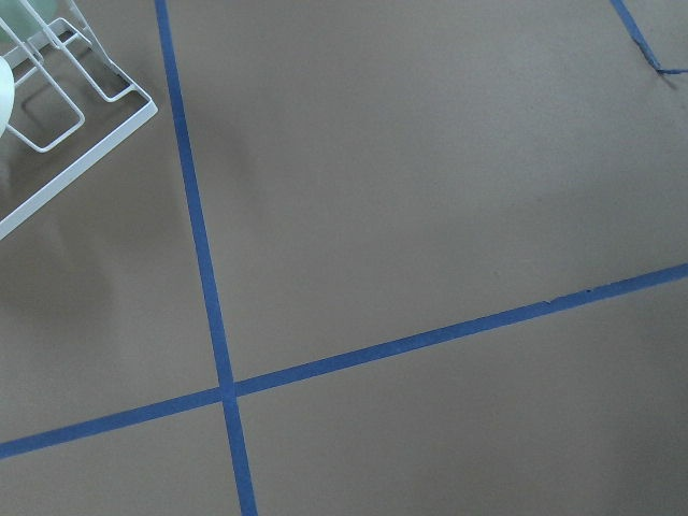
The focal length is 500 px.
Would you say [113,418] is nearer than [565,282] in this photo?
Yes

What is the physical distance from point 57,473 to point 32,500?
21 mm

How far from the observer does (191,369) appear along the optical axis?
0.34m

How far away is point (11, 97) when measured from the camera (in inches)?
12.08

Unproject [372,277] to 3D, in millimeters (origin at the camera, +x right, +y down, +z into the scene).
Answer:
(20, 12, 365)

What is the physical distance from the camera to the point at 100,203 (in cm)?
38.6

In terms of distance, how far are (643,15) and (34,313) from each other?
0.56m

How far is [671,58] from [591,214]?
17.3cm

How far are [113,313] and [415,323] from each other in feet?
0.71

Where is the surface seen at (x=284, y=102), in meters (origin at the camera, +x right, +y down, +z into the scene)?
(-0.050, -0.132, 0.416)

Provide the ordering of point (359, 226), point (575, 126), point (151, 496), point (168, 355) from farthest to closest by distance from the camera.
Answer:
point (575, 126)
point (359, 226)
point (168, 355)
point (151, 496)

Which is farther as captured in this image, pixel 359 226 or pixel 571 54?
pixel 571 54

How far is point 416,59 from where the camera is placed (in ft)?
1.41

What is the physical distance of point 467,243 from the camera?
373 millimetres

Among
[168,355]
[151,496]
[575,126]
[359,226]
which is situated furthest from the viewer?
[575,126]

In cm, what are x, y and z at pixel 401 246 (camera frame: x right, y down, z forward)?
(4.2, -1.1, 37.3)

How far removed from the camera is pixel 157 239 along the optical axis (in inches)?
14.82

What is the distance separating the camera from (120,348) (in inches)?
13.78

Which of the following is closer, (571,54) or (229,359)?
(229,359)

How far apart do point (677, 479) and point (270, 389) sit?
0.27 metres

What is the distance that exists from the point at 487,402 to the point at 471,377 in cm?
1.9

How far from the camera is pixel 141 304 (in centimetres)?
36.0

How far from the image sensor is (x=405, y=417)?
13.12 inches
